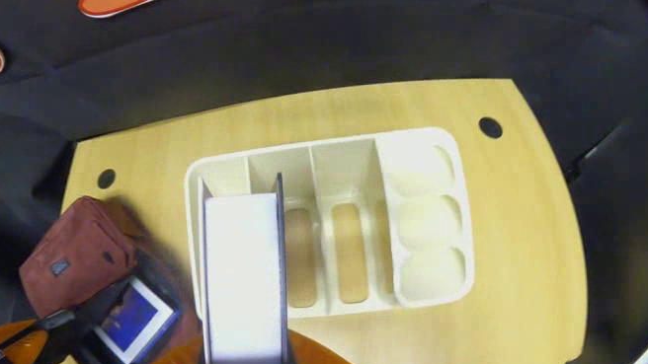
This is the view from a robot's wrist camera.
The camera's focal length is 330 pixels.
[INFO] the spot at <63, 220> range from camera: 43.2 cm
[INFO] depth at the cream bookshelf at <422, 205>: 36.8 cm
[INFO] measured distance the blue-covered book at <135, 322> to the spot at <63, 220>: 25.8 cm
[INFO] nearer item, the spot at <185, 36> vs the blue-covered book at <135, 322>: The spot at <185, 36>
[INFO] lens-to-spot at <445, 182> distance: 36.6 cm
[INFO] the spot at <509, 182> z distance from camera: 54.2 cm
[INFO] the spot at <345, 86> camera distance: 62.4 cm
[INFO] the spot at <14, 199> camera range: 49.5 cm
